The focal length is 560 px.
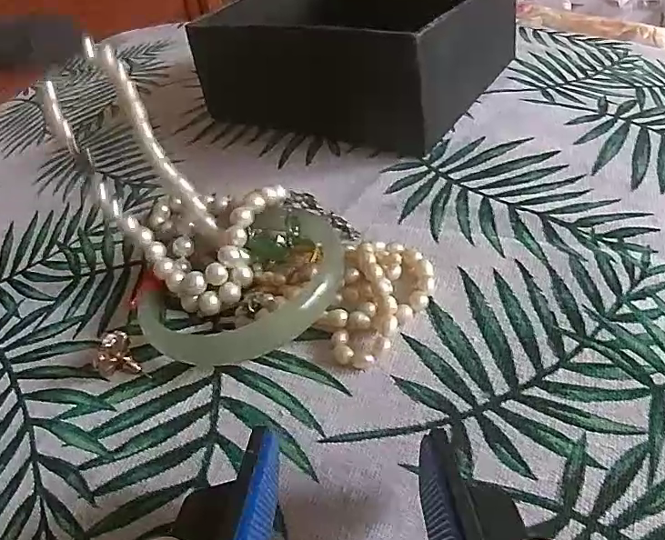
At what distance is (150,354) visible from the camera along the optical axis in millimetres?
173

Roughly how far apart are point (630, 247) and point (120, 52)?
1.413 ft

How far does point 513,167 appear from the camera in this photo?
0.22 metres

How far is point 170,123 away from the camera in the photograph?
0.30m

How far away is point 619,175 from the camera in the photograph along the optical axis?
0.21 meters

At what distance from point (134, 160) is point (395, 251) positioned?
0.16 m

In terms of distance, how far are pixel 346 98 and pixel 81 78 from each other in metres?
0.29

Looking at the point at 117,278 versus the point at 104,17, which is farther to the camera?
the point at 104,17

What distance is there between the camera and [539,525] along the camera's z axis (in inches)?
4.46

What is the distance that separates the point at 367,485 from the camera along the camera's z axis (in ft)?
0.42

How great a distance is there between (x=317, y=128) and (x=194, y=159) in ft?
0.20

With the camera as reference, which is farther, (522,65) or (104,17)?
(104,17)

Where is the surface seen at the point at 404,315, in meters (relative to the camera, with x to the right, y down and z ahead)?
(0.021, 0.014, 0.165)

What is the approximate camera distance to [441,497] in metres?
0.09

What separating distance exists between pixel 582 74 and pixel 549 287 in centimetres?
17.9

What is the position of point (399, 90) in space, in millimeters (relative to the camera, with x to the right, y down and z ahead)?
(26, -71, 212)

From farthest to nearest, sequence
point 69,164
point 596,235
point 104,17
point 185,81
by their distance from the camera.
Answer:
point 104,17, point 185,81, point 69,164, point 596,235

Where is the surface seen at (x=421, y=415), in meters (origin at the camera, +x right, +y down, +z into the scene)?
(0.023, 0.038, 0.142)

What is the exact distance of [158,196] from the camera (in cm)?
24.1

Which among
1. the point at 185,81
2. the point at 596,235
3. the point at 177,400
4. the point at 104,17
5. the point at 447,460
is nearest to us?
the point at 447,460

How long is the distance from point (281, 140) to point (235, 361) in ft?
0.45

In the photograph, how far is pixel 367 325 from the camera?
0.16 metres

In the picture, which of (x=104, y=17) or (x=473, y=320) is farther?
(x=104, y=17)
